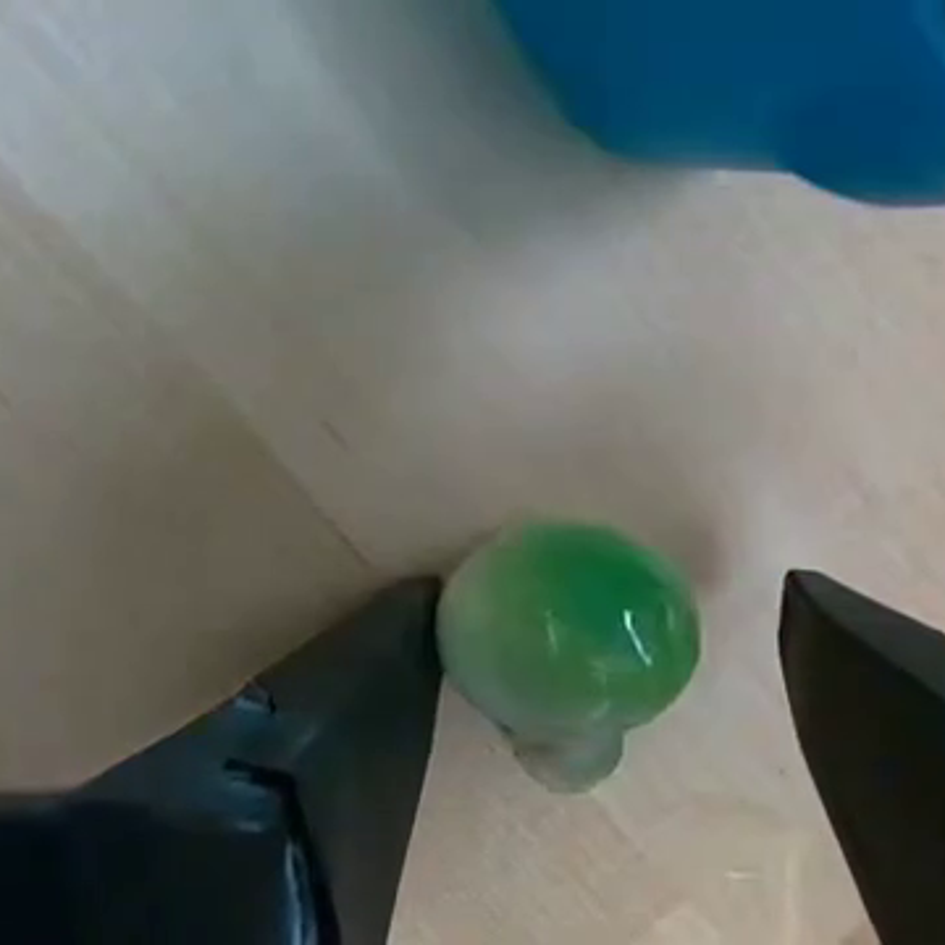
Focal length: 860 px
the small green-topped berry at x=568, y=631 horizontal offset from tool tip: 0.6 centimeters to the left
the small green-topped berry at x=568, y=631 camera range: 9.3 centimeters
